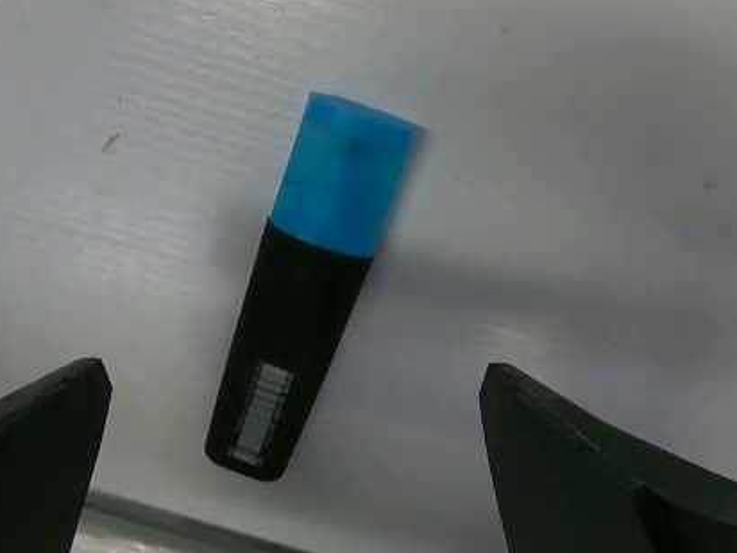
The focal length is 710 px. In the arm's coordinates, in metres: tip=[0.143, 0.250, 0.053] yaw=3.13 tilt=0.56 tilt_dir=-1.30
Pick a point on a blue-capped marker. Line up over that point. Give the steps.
Blue-capped marker: at (312, 287)
Going straight down, the gripper lands at: (315, 331)
Offset right in the picture: about -0.001 m
Offset up in the picture: about 0.012 m
Picture right, in the arm's axes = (cos(yaw), sin(yaw)) = (cos(3.13), sin(3.13)) = (-1.000, 0.012)
Picture up, in the arm's axes = (-sin(yaw), cos(yaw)) = (-0.012, -1.000)
Move = offset right * picture right + offset up * picture up = -0.001 * (-1.000, 0.012) + 0.012 * (-0.012, -1.000) = (0.001, -0.012) m
New position = tip + move = (0.143, 0.250) + (0.001, -0.012) = (0.144, 0.238) m
Distance to move = sqrt(0.001^2 + (-0.012)^2) = 0.012 m
Lined up before the move (within 0.02 m)? 0.012 < 0.02, so yes
